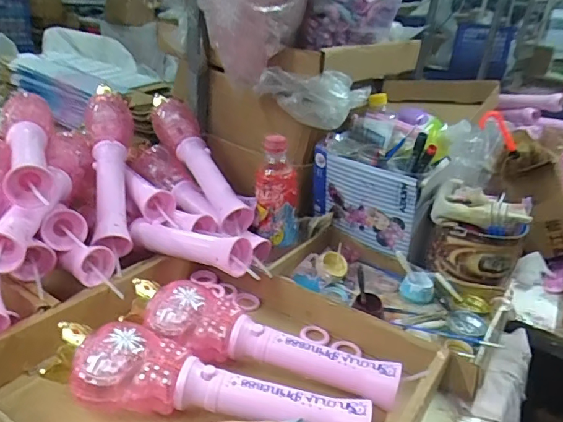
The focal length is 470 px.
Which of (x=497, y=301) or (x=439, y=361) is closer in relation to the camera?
(x=439, y=361)

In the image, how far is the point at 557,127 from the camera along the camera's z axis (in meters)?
1.322

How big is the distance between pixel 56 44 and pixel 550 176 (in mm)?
1591

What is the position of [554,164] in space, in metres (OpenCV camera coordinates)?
(0.424, -0.071, 0.730)

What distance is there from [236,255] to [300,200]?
21.7cm

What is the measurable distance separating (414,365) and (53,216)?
462mm

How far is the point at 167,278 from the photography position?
0.648 m

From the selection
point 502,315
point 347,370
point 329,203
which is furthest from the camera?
point 329,203

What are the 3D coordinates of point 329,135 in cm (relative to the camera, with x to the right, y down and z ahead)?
(7.7, -12.0, 75.1)

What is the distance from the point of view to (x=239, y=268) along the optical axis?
0.585 meters

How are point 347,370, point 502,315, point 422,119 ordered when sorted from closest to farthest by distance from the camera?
point 347,370 < point 502,315 < point 422,119

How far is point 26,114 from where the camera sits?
657 millimetres

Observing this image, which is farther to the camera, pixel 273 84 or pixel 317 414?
pixel 273 84

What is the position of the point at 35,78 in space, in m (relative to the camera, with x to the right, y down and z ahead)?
(-0.569, -0.307, 1.088)

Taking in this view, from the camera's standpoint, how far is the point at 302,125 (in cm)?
73.5

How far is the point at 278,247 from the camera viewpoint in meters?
0.696

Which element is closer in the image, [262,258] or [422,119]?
[262,258]

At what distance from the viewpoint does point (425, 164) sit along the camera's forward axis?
25.68 inches

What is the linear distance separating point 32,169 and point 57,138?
7.34 inches

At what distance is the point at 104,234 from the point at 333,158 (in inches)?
13.54

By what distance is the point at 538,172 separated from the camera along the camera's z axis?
731 millimetres

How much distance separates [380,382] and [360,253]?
0.294 meters

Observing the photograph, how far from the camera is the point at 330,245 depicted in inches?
30.10
